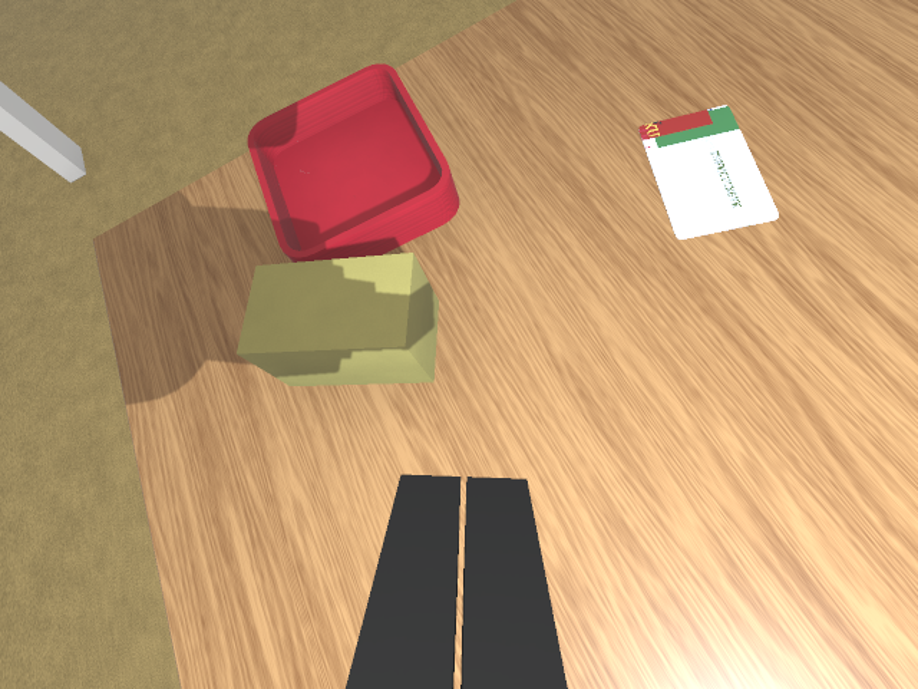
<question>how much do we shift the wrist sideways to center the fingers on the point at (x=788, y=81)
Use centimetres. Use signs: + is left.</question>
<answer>-19.2</answer>
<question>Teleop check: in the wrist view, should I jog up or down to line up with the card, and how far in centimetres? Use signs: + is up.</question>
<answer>6.8</answer>
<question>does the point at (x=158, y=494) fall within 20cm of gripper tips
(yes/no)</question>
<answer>no</answer>
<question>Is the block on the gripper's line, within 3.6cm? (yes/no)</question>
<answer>no</answer>
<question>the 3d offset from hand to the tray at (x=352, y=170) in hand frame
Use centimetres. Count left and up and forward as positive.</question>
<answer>8.2, 7.3, 29.2</answer>
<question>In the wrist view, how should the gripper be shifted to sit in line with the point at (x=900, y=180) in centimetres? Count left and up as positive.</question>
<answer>-22.7, 6.4</answer>
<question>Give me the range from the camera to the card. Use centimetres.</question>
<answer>29.2</answer>
